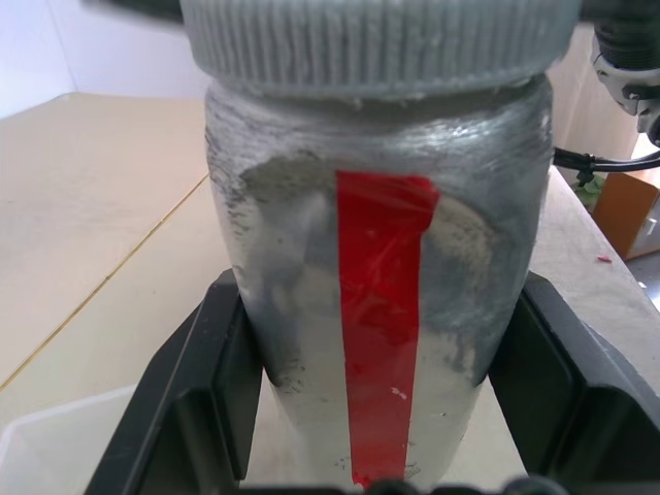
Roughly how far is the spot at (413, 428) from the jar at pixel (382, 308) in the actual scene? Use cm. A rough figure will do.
approximately 3 cm

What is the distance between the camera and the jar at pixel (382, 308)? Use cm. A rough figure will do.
approximately 6 cm

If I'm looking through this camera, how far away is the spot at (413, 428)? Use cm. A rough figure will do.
approximately 8 cm

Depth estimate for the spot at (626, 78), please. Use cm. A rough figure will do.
approximately 24 cm

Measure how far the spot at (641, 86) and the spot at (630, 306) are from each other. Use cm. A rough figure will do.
approximately 14 cm

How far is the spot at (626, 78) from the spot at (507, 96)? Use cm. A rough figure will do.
approximately 26 cm

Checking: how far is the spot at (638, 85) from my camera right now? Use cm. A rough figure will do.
approximately 24 cm

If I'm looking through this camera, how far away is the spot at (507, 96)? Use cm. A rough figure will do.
approximately 6 cm

